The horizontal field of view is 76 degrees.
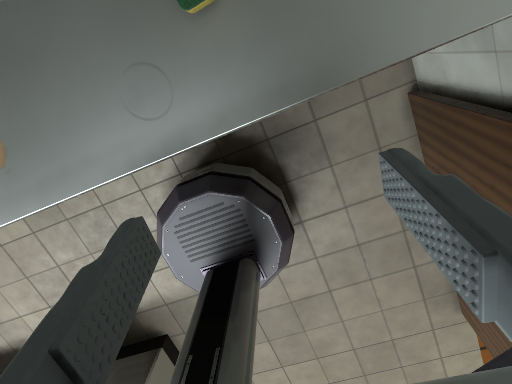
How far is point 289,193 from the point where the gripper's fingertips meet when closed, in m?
1.268

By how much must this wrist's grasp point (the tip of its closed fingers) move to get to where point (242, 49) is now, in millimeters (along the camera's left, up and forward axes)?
(19, 176, 245)

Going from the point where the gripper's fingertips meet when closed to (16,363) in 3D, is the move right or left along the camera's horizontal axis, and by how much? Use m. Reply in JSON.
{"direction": "left", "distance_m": 0.064}

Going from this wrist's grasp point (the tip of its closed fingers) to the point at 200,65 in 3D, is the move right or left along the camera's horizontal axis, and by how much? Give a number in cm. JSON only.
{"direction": "left", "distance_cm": 7.0}

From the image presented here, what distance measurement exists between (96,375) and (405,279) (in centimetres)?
165.8

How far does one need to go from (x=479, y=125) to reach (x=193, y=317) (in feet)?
3.114

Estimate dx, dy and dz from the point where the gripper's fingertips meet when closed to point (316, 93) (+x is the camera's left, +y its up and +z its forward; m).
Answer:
(-0.072, 0.128, 0.259)

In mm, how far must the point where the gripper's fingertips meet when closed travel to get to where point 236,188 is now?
1026

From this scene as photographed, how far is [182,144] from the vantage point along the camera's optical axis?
1.445 ft

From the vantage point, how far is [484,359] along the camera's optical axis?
5.542 feet

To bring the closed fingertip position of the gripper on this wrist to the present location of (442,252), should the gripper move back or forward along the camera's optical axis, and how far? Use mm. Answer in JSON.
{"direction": "back", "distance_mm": 51}

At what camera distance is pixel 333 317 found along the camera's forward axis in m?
1.646

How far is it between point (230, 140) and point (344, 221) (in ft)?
1.983

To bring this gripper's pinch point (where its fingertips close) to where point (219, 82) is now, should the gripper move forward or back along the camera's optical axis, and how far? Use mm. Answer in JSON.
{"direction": "forward", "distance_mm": 261}

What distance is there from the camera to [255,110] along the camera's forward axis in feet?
1.370

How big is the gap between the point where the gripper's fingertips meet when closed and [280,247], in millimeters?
1097

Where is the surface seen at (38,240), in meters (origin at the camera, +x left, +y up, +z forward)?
(1.043, -0.232, 1.580)

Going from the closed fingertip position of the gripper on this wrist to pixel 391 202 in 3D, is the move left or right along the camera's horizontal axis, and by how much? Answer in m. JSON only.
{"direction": "right", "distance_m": 0.052}

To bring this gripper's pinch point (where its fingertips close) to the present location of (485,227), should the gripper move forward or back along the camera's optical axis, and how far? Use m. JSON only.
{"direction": "back", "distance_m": 0.068}

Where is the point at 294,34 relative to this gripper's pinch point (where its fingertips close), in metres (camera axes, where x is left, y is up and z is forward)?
(-0.042, 0.189, 0.236)
